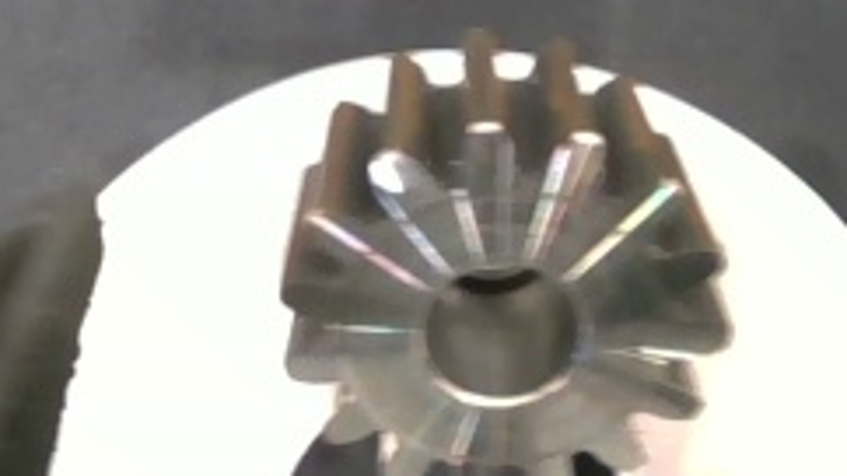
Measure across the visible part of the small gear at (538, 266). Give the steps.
Real size ~ 4.1 cm
Edge pixels: (285, 266), (719, 266)
Size in the image = 719 - 285 = 434 px
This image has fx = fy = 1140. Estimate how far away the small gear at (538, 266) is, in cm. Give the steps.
Depth = focal length * real size / size in the image = 1140 * 4.1 / 434 = 10.8 cm
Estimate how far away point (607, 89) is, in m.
0.12
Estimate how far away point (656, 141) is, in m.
0.11
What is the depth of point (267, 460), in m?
0.16
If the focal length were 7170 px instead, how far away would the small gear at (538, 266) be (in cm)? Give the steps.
Depth = focal length * real size / size in the image = 7170 * 4.1 / 434 = 67.7 cm
